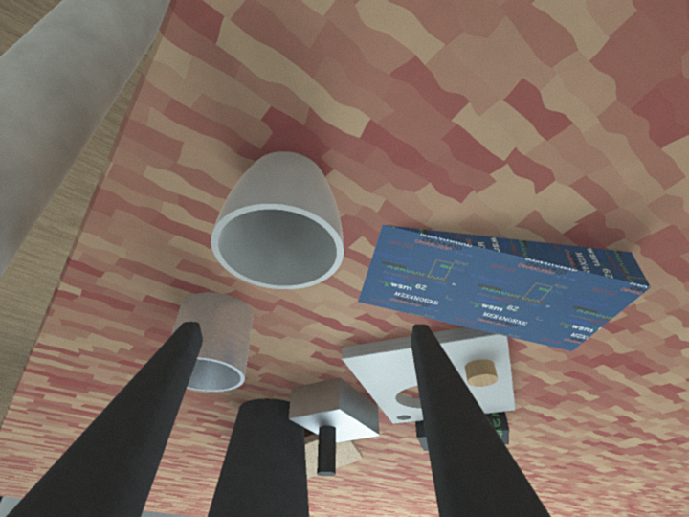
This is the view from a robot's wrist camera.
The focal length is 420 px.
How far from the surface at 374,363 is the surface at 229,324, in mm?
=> 114 mm.
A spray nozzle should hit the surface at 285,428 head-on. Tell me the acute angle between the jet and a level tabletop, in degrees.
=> 7 degrees.
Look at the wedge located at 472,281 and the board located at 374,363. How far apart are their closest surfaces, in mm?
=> 7 mm.
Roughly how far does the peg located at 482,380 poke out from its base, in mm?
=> 11 mm.
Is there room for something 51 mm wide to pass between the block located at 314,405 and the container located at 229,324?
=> Yes.
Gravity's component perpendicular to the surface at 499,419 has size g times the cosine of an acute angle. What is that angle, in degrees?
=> 90 degrees.
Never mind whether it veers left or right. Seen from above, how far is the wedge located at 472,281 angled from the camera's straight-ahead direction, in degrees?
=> 81 degrees.
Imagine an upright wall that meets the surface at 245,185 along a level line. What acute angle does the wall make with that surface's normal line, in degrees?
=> 81 degrees.
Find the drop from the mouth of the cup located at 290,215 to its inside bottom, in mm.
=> 36 mm.
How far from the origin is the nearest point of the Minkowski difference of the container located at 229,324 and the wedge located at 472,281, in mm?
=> 68 mm.
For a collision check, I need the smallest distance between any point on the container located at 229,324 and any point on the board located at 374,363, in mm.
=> 69 mm.
